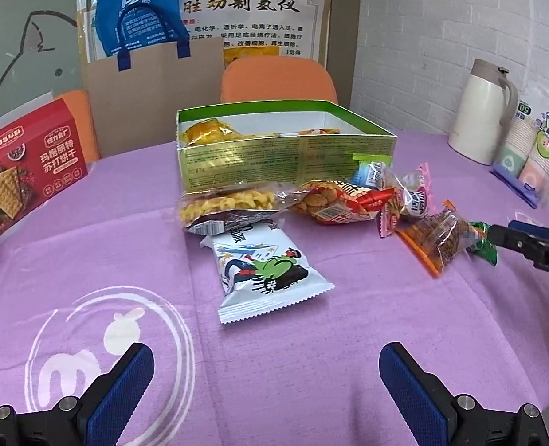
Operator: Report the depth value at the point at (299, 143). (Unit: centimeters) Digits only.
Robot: 30.0
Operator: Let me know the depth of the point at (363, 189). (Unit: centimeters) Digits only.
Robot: 25.2
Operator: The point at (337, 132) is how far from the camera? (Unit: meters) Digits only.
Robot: 0.434
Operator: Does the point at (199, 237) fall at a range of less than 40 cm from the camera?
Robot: Yes
